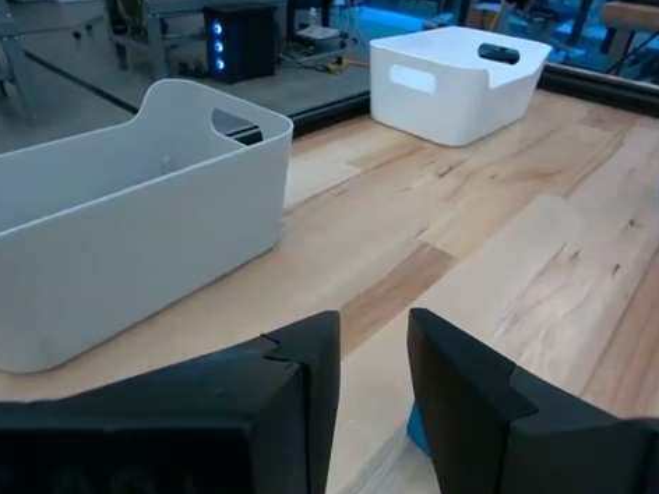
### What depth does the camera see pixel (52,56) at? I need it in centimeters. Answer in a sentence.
The z-distance from the camera to pixel (52,56) is 351.8 cm.

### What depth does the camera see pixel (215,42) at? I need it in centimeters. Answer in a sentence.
The z-distance from the camera to pixel (215,42) is 310.9 cm.

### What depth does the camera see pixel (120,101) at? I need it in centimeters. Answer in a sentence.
The z-distance from the camera to pixel (120,101) is 281.9 cm.

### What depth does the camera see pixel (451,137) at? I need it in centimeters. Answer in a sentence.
The z-distance from the camera to pixel (451,137) is 46.2 cm.

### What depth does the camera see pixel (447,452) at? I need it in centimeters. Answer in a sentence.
The z-distance from the camera to pixel (447,452) is 8.0 cm.

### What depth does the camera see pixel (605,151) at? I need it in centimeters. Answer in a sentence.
The z-distance from the camera to pixel (605,151) is 48.5 cm.

